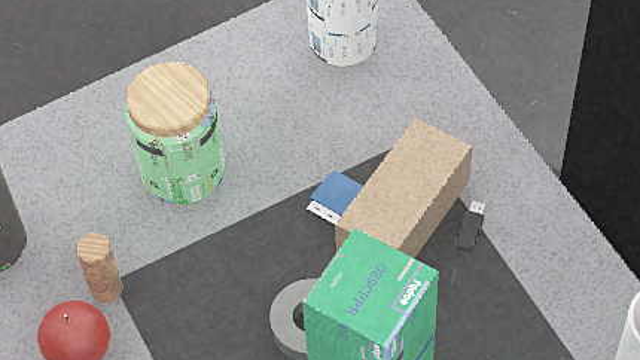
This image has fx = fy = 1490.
<question>Tell me the distance between the USB stick at (471, 226) and the spot at pixel (387, 237). (Unit: feet)</question>
<answer>0.3ft.</answer>
<question>Depth to the USB stick at (471, 226), please. (Unit: feet)</question>
<answer>4.3ft.</answer>
<question>distance the spot at pixel (535, 112) and the spot at pixel (3, 283)
(Unit: feet)</question>
<answer>3.7ft.</answer>
<question>What's the distance to the spot at pixel (535, 112) from the camera position? (Unit: feet)</question>
<answer>7.4ft.</answer>
